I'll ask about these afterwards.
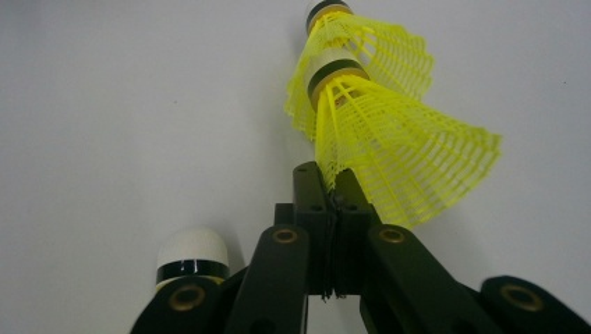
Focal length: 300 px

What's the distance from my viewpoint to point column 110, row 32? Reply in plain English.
About 16.9 centimetres from the camera.
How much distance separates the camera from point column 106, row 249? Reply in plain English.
Maybe 13.0 centimetres.
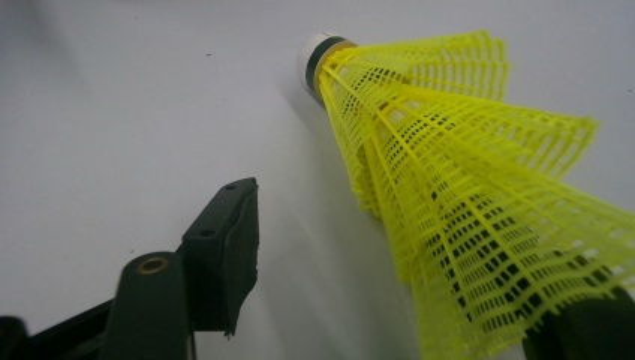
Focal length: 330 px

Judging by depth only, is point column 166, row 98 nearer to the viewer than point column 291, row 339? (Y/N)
N
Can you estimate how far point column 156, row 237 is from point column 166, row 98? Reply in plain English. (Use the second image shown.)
It comes to 6.9 centimetres.
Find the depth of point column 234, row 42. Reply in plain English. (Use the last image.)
Somewhere near 17.2 centimetres.
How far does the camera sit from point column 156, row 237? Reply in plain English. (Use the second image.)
Close to 11.6 centimetres.
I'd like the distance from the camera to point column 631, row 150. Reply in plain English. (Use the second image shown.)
Roughly 14.1 centimetres from the viewpoint.
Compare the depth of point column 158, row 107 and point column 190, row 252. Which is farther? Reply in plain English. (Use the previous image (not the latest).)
The more distant is point column 158, row 107.
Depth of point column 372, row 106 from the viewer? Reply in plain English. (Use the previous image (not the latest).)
Looks like 10.6 centimetres.
